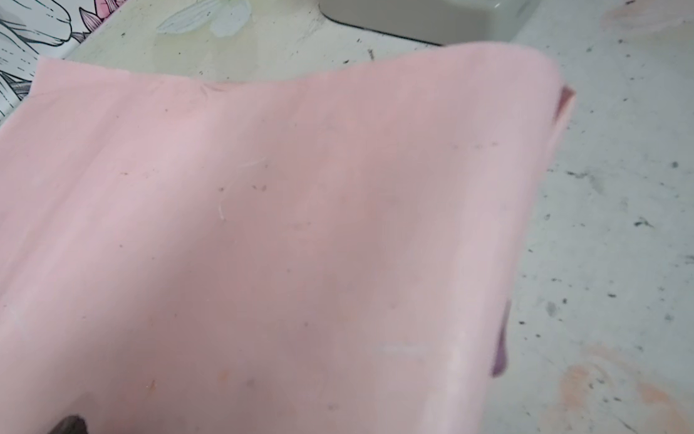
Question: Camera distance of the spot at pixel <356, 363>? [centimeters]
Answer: The spot at pixel <356, 363> sits about 7.9 centimeters away.

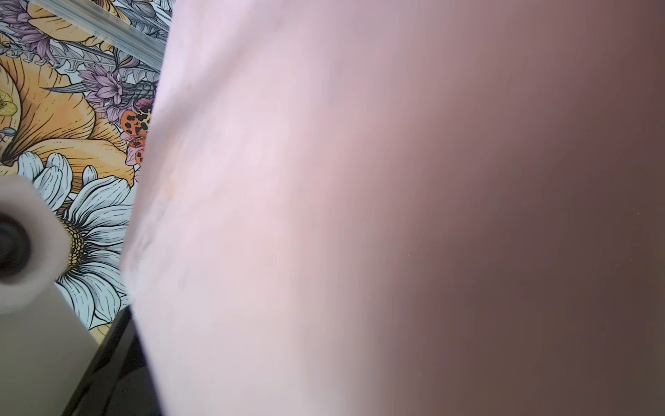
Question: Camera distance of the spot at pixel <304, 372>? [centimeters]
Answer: The spot at pixel <304, 372> sits about 9.4 centimeters away.

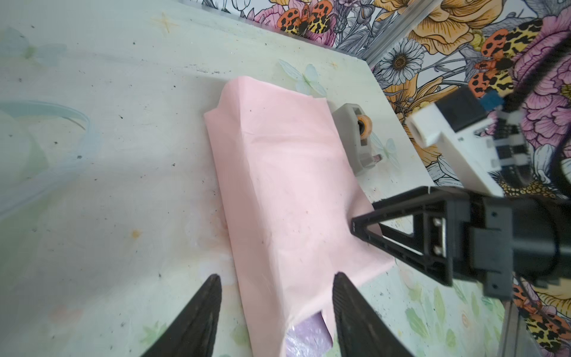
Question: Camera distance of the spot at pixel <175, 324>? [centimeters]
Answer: The spot at pixel <175, 324> sits about 6.5 centimeters away.

